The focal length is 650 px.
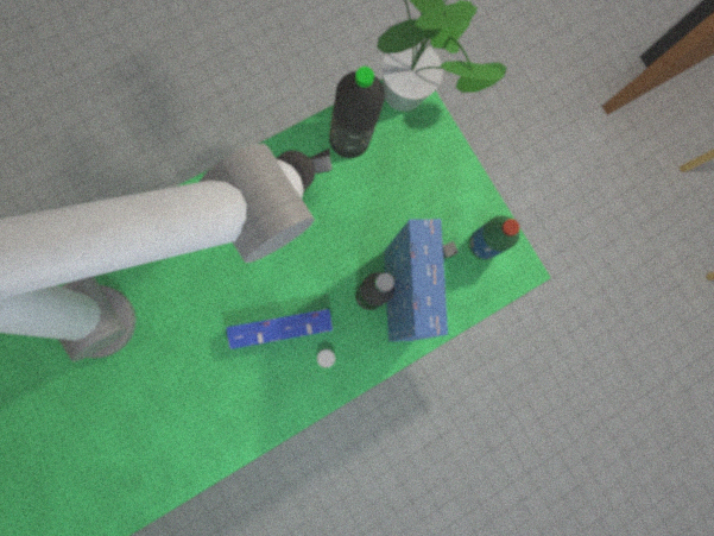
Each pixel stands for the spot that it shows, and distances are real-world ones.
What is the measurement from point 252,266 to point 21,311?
542mm

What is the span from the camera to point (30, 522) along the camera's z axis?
120.8cm

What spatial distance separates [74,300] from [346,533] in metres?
1.26

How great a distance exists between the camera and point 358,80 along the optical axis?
41.93 inches

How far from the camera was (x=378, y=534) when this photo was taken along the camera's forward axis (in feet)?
6.43

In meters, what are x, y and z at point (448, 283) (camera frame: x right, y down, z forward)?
(0.190, 0.032, 1.348)

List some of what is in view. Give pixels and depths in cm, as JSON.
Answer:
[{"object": "bottle", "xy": [355, 112], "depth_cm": 112.8}, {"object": "box", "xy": [417, 282], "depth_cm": 103.5}]

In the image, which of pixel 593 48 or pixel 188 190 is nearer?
pixel 188 190

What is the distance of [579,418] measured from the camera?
6.781ft

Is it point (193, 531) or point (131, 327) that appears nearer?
point (131, 327)

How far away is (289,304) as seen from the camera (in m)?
1.31

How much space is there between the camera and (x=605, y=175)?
2.19 metres

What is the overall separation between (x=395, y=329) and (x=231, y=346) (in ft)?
1.04

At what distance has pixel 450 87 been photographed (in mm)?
2188

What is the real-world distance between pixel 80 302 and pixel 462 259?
0.74 metres

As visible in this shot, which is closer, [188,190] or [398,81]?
[188,190]

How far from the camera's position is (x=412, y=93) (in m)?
1.28

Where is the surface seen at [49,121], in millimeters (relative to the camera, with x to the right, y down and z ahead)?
(-970, -461, 2042)
